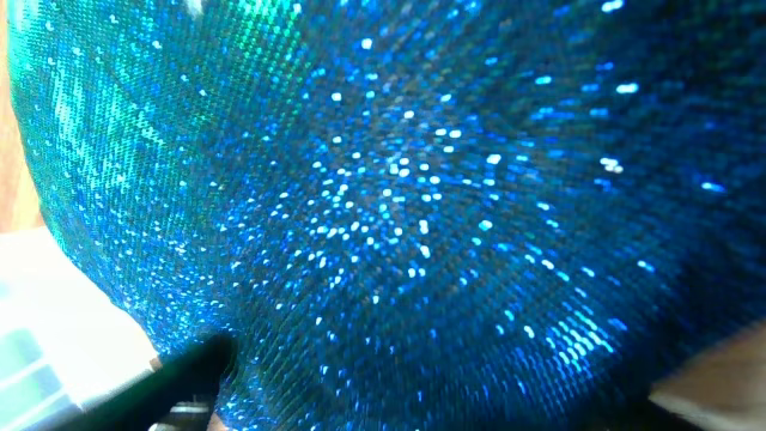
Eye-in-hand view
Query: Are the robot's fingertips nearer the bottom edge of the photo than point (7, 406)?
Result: no
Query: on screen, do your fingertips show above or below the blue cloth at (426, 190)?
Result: below
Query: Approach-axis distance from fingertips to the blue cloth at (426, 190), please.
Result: 0.2 inches
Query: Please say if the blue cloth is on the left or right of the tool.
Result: right
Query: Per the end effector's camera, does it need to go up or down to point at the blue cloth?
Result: up
